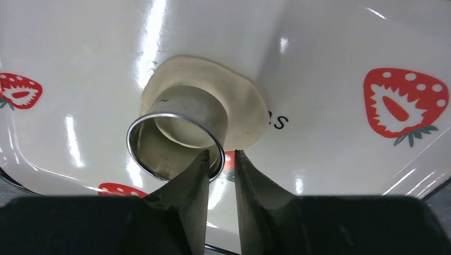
- In the direction the gripper is pointing, how far off is the strawberry-print tray at [343, 59]? Reply in plain English.
- The strawberry-print tray at [343, 59] is 4.0cm ahead.
- Is my end effector aligned on the strawberry-print tray at [343, 59] inside 5cm? Return a boolean.
- False
